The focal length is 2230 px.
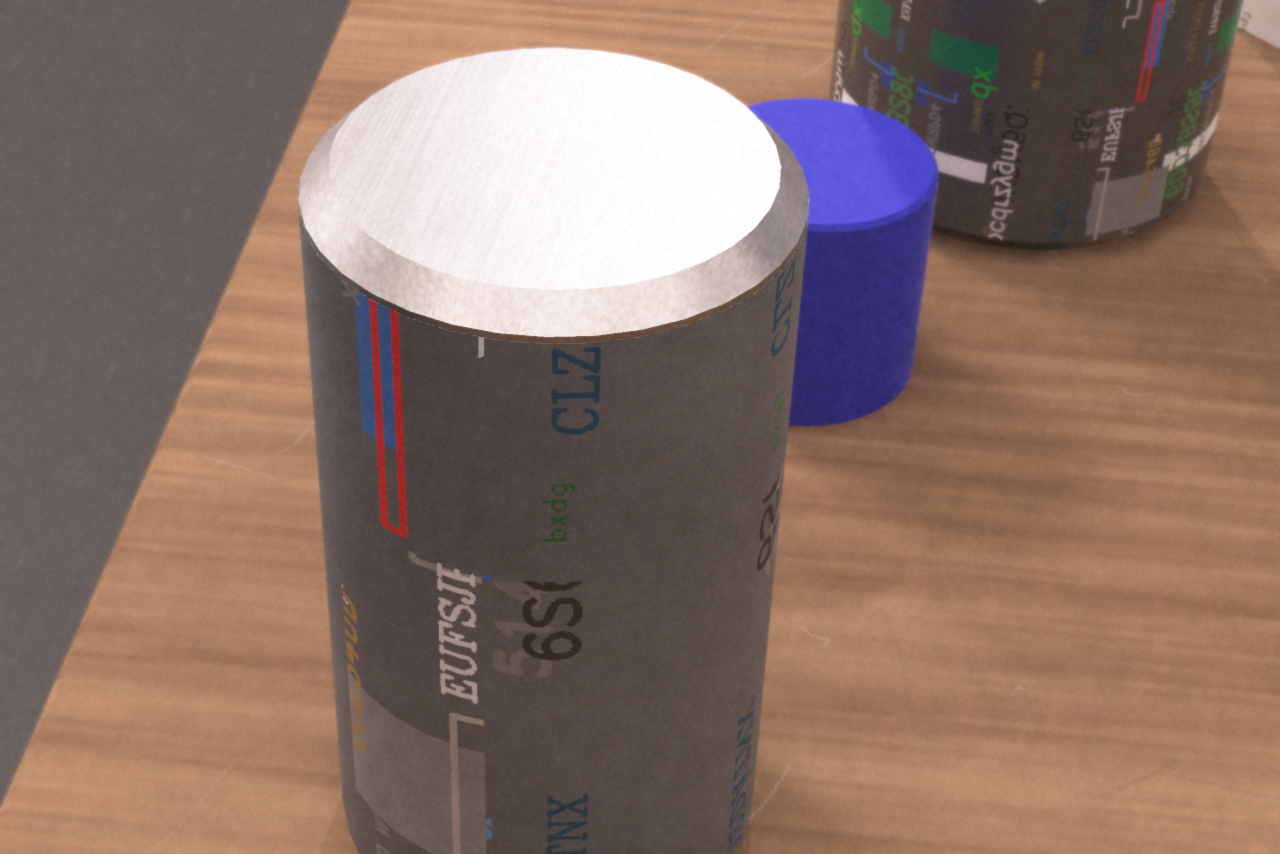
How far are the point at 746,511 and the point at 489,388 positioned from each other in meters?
0.046

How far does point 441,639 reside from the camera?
0.299 metres

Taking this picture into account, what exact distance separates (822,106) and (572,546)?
0.184 meters

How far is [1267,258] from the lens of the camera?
1.619 ft

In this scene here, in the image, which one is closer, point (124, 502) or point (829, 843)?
point (829, 843)

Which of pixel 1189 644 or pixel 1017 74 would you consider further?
pixel 1017 74

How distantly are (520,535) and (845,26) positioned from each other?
24.0cm

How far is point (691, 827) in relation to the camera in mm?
330

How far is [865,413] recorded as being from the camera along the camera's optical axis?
443mm

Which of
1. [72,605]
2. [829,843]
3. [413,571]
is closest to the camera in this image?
[413,571]

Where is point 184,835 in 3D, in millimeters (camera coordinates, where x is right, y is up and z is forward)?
(-72, -65, 355)

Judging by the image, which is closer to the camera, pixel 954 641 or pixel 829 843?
pixel 829 843

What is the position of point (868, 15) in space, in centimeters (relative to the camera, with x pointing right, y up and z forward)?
(4.9, 8.8, 47.8)

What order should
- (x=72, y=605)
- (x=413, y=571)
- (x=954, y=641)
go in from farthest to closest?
1. (x=72, y=605)
2. (x=954, y=641)
3. (x=413, y=571)

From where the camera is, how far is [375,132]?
290 mm

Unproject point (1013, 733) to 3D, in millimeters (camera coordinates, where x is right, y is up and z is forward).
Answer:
(63, -52, 378)

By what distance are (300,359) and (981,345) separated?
0.141 metres

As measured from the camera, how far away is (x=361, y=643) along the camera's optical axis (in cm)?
31.2

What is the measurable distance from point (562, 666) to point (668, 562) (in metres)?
0.021

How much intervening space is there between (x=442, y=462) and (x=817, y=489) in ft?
0.521

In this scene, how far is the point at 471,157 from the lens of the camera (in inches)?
11.28

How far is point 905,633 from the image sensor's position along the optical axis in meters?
0.396

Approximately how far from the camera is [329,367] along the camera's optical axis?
0.940 ft
